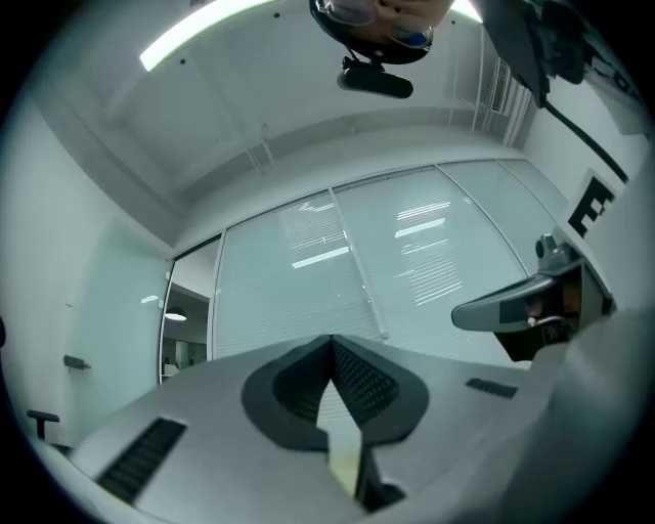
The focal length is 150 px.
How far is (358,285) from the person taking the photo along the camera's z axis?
794 millimetres

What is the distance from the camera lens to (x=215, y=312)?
82.6 cm

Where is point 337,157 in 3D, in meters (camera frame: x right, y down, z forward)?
(0.080, -1.004, 1.330)

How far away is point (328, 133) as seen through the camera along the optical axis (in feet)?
4.868

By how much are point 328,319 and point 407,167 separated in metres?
1.328

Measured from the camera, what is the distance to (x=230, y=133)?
3.923 feet

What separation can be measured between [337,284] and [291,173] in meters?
1.149

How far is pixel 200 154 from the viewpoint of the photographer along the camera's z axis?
123.7cm

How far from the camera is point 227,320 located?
2.617 ft

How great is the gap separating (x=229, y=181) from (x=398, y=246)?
6.180 feet

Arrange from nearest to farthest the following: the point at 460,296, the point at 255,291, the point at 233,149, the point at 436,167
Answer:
the point at 460,296
the point at 255,291
the point at 436,167
the point at 233,149

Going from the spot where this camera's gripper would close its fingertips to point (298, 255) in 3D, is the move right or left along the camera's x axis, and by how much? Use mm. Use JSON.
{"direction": "left", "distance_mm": 195}

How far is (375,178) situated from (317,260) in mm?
823

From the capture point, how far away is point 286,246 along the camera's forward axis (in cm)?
97.1

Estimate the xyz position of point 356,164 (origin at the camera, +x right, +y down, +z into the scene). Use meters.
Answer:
(0.245, -0.857, 1.229)

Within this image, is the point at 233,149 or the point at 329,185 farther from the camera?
the point at 233,149

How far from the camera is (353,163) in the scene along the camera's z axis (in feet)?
4.079

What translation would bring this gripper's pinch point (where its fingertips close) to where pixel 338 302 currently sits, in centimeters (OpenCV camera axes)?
(3.9, 16.1, 66.1)

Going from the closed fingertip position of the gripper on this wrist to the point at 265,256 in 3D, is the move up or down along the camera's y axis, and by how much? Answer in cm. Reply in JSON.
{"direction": "up", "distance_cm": 8.1}

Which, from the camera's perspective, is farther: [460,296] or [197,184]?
[197,184]

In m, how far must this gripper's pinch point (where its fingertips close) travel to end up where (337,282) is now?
0.711

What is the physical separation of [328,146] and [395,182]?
89.8 cm

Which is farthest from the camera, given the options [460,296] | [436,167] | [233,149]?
[233,149]

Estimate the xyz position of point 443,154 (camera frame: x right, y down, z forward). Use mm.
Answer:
(1173, -1093, 1173)

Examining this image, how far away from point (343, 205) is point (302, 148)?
3.605 ft

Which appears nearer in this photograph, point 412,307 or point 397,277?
point 412,307

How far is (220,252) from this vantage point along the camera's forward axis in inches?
40.88
